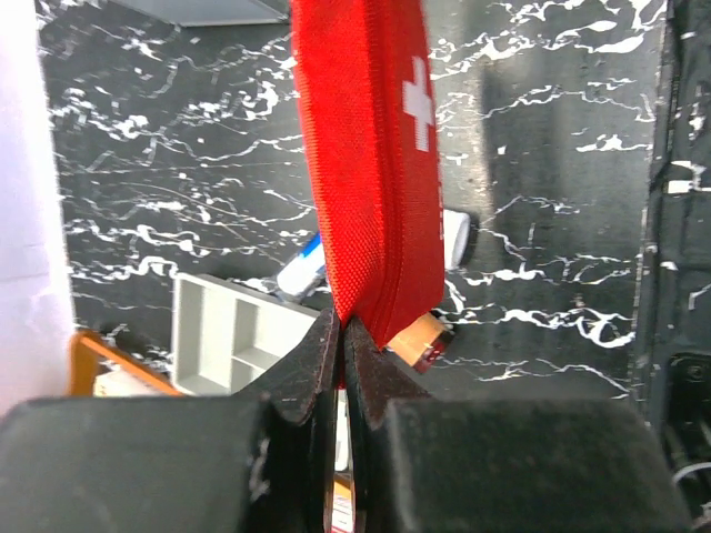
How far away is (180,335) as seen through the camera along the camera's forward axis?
495 millimetres

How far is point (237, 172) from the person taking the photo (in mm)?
457

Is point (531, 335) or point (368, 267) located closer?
point (368, 267)

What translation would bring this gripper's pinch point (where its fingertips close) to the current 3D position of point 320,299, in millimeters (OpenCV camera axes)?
(-25, 11, 284)

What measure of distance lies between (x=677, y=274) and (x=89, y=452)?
36.1 centimetres

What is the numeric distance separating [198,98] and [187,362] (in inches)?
11.80

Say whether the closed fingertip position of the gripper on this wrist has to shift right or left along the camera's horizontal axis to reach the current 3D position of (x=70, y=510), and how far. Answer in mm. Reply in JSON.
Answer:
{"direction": "left", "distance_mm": 17}

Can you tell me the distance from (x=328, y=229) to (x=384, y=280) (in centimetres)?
3.0

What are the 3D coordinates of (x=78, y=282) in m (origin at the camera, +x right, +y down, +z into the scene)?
(-0.391, 0.019, 0.627)

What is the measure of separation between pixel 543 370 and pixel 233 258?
0.33 m

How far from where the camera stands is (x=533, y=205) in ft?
1.08

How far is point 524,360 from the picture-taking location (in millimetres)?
350

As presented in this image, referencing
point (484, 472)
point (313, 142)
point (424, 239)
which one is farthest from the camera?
point (424, 239)

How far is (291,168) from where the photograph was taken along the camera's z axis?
42.4 cm

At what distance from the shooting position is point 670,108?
28.2cm

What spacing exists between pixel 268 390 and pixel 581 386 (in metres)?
0.33

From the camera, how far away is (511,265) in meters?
0.34

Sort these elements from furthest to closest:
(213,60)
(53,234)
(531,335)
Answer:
1. (53,234)
2. (213,60)
3. (531,335)

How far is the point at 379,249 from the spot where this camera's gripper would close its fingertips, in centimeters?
2.9

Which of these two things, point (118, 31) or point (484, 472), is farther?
point (118, 31)

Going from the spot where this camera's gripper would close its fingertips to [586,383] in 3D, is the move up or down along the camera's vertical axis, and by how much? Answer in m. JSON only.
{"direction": "down", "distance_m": 0.069}

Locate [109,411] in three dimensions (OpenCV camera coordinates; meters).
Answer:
(-0.018, 0.011, 0.033)

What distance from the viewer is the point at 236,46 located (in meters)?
0.43

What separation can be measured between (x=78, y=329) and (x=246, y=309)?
356mm

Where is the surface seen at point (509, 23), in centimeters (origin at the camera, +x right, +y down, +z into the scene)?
(11.9, -18.1, 31.6)

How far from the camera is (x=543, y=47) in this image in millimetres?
309

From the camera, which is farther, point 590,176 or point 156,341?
point 156,341
